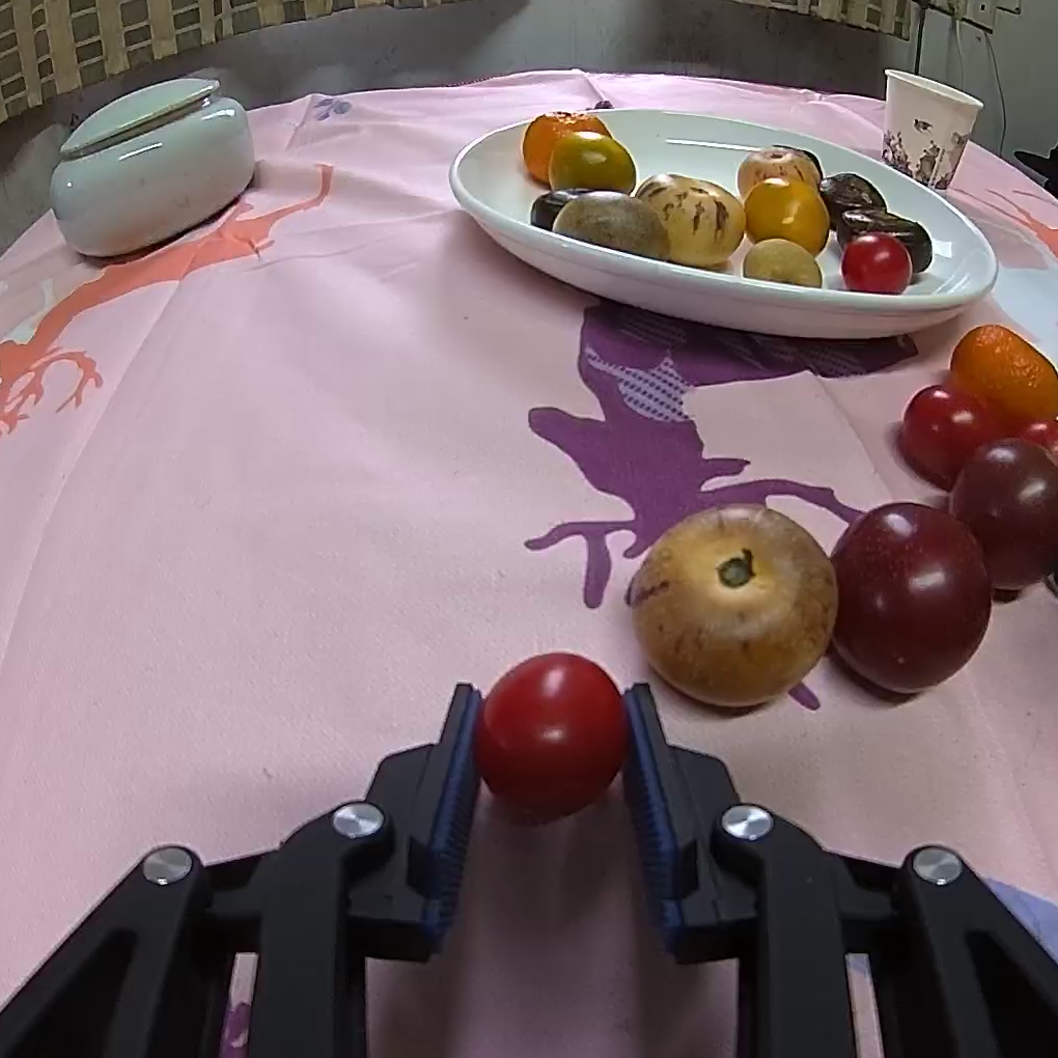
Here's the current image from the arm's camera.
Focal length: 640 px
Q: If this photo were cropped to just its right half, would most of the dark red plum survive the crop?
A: yes
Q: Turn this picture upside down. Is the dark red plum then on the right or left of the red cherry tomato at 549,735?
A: left
